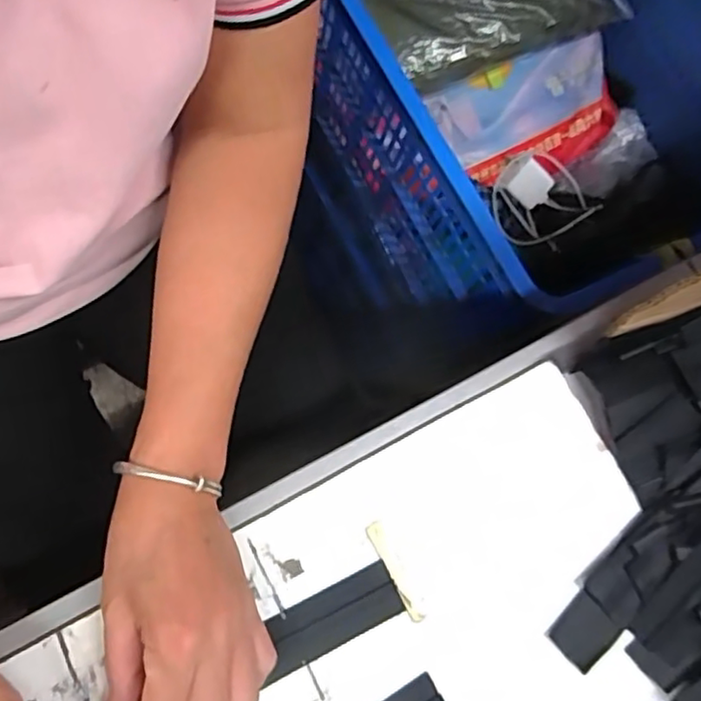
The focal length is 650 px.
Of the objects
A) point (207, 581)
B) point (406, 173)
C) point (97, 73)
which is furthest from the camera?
point (406, 173)

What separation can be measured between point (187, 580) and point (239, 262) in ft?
0.559

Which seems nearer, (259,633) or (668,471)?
(259,633)

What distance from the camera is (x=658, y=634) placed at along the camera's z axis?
0.404m

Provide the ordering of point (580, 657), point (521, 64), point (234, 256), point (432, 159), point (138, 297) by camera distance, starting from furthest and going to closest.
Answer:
point (521, 64)
point (432, 159)
point (138, 297)
point (580, 657)
point (234, 256)

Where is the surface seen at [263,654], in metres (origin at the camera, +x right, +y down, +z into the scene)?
(-0.047, 0.158, 0.334)

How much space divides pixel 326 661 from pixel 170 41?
32.6 cm

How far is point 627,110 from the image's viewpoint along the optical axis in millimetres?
893

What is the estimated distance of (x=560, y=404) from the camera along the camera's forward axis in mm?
434

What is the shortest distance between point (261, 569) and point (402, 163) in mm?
499

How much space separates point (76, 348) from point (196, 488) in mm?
265

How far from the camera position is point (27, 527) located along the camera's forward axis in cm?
47.6

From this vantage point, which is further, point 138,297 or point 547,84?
point 547,84

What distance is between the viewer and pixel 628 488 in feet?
1.394

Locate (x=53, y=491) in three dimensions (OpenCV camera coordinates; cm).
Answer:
(-24.3, 11.6, 49.8)

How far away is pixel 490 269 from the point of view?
634mm

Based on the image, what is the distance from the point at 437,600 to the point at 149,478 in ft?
0.584

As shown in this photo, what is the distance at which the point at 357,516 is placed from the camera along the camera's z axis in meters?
0.387

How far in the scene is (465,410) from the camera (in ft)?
1.381

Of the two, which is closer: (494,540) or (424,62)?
(494,540)

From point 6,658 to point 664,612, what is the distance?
1.211 feet

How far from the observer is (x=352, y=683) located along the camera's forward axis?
0.362m

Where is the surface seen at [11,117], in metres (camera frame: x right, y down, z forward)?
(-0.152, -0.104, 0.269)
